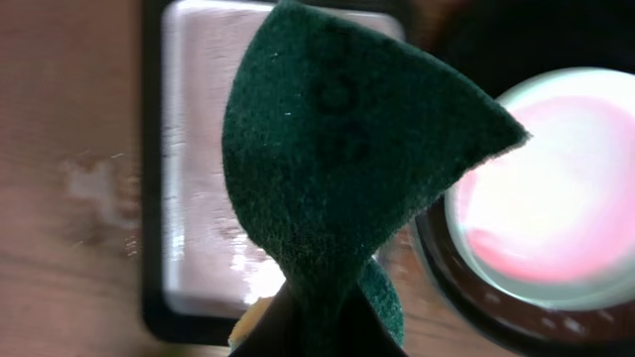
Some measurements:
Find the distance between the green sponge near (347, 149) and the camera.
2.8 inches
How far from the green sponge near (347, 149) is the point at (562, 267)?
12.0 inches
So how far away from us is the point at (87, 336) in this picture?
11.5 inches
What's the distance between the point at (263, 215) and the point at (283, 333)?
1.1 inches
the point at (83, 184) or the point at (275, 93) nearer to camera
The point at (275, 93)
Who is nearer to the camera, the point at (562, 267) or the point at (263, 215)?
The point at (263, 215)
